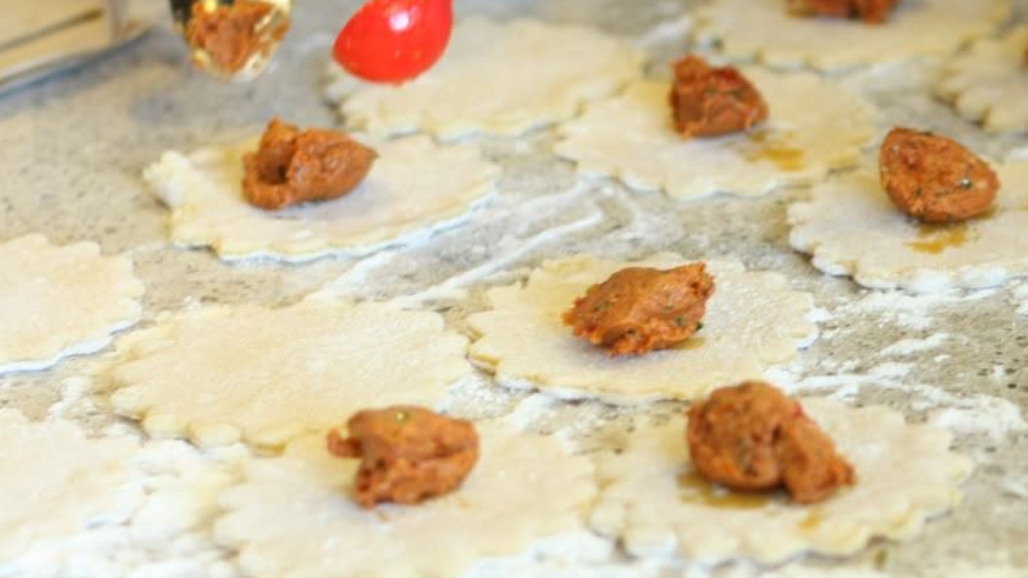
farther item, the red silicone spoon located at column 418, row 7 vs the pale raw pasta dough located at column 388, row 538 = red silicone spoon
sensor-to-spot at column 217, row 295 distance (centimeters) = 52.4
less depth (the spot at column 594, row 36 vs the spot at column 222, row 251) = spot at column 222, row 251
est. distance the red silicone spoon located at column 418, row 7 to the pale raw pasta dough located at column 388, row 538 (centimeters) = 14.0
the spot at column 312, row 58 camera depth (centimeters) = 62.8
